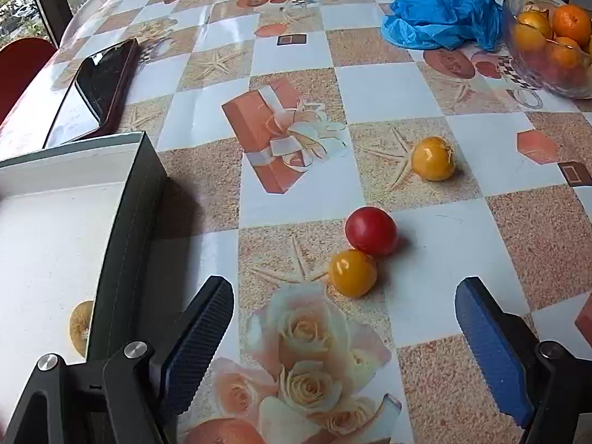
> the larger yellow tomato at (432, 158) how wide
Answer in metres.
0.023 metres
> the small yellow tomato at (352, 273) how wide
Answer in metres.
0.020 metres
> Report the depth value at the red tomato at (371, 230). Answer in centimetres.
14.1 centimetres
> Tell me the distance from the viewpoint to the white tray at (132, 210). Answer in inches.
5.5 inches
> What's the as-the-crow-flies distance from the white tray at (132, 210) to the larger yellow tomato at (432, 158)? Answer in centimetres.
15.0 centimetres
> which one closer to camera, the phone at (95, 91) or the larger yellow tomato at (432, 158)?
The larger yellow tomato
